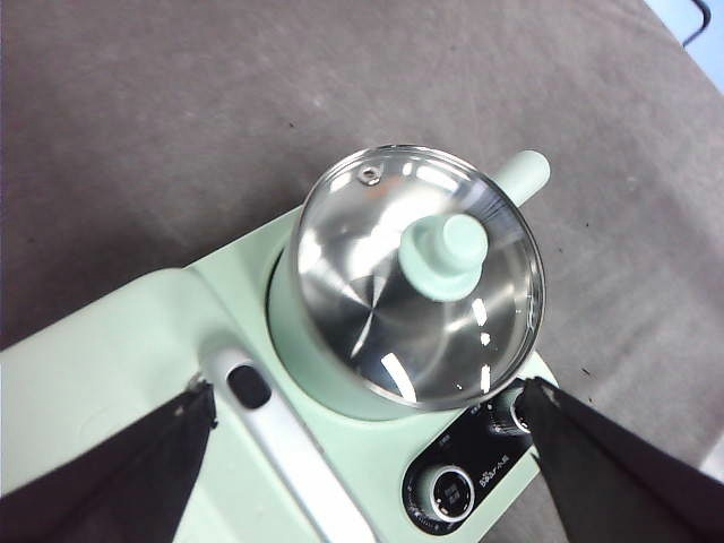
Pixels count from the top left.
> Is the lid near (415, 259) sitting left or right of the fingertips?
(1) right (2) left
(1) right
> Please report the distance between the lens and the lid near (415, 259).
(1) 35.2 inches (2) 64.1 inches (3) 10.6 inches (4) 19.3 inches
(3) 10.6 inches
